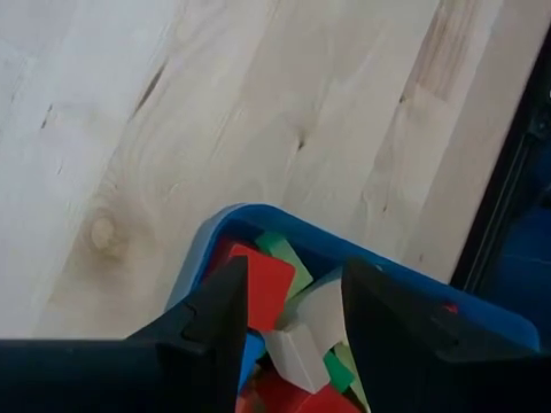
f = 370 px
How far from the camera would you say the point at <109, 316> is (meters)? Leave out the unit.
0.187
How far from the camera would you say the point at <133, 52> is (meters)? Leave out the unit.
0.183
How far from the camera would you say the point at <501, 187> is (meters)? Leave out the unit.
0.274
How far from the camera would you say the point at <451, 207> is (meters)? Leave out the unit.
0.262
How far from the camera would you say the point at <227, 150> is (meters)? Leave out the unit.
0.204
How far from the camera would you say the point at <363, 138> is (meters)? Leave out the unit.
0.234
